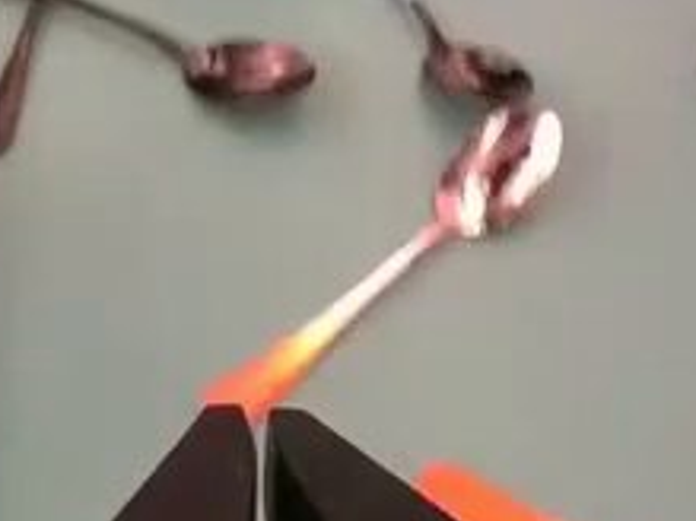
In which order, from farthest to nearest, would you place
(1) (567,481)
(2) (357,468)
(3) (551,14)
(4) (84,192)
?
(3) (551,14) → (4) (84,192) → (1) (567,481) → (2) (357,468)

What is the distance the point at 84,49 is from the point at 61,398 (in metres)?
0.16

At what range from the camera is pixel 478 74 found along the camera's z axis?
0.41 m

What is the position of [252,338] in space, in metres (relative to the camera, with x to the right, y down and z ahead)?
(-0.033, 0.026, 0.342)

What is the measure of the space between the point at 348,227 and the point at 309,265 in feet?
0.07

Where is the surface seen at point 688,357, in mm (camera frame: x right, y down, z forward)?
(109, 32, 364)

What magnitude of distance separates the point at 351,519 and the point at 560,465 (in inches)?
10.45

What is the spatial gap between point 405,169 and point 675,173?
101 mm

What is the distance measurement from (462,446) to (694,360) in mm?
87

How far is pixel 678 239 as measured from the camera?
0.39m

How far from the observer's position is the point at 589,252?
382 mm

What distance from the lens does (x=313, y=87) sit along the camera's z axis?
410 millimetres

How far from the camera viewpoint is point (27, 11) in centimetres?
41.2

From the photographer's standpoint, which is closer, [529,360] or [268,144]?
[529,360]

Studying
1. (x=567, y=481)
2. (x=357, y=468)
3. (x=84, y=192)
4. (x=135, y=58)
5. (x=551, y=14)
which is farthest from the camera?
(x=551, y=14)

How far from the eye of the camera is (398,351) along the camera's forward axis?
0.35 metres

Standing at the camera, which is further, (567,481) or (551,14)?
(551,14)

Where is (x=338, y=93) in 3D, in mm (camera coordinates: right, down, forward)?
(-6, -65, 410)

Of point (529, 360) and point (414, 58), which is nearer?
point (529, 360)

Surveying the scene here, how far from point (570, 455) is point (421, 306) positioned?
0.07 m

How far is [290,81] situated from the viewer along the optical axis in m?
0.39

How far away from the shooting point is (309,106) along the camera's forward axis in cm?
40.4

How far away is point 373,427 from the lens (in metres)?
0.33
